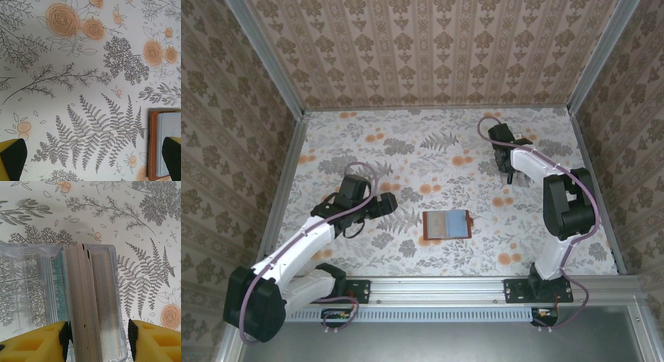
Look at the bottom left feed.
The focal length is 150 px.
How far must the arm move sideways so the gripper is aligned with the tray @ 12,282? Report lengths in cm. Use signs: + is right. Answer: -8.1
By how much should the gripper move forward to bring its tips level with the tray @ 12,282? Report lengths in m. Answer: 0.052
